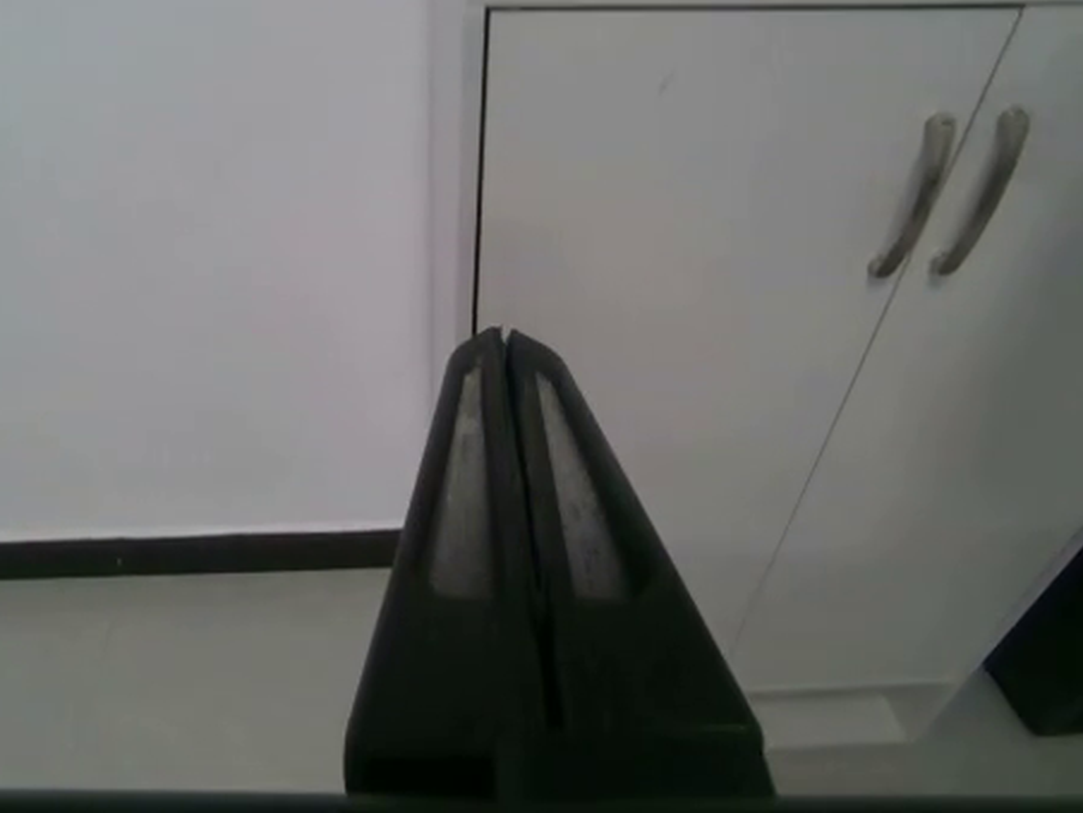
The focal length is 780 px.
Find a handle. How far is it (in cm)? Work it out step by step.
Location: (940, 125)
Edge pixels: (885, 276), (949, 116)
Apparent size = sqrt((949 - 885)^2 + (276 - 116)^2) = 172 px
Physical size: about 7.9 cm
Depth = focal length * physical size / apparent size = 780 * 7.9 / 172 = 35.8 cm
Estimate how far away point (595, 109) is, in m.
0.330
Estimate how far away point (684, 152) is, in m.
0.347
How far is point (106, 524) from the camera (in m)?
0.821
